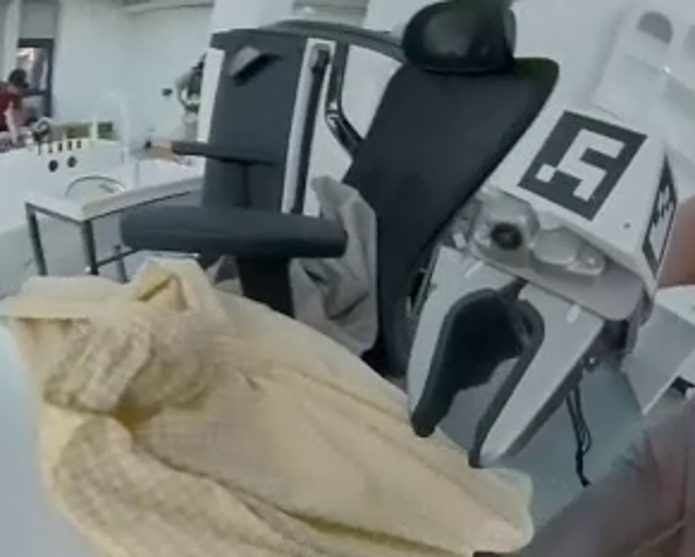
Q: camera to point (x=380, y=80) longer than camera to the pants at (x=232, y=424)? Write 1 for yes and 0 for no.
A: 1
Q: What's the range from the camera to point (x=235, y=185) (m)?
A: 0.907 meters
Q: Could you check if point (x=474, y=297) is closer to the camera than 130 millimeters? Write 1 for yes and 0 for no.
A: 0
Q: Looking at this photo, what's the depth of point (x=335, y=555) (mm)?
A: 140 millimeters
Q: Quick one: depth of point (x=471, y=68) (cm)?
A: 61.2 centimeters
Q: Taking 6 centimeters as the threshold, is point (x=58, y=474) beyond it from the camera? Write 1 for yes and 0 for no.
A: 1
